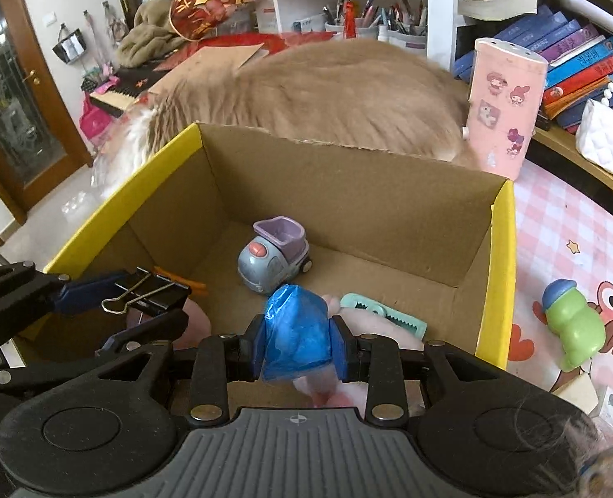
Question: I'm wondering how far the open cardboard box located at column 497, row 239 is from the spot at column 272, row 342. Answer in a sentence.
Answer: Measured point to point, the spot at column 272, row 342 and the open cardboard box located at column 497, row 239 are 12.3cm apart.

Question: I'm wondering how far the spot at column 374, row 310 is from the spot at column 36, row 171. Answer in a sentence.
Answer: Measured point to point, the spot at column 36, row 171 and the spot at column 374, row 310 are 283.5cm apart.

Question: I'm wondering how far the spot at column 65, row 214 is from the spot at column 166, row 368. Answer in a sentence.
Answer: Measured point to point, the spot at column 166, row 368 and the spot at column 65, row 214 are 231.2cm apart.

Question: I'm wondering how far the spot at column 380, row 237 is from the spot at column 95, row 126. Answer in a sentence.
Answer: Measured point to point, the spot at column 95, row 126 and the spot at column 380, row 237 are 237.8cm apart.

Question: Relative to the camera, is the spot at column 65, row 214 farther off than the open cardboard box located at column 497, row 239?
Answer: yep

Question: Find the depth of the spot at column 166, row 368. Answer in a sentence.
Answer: The range from the camera to the spot at column 166, row 368 is 7.4cm.

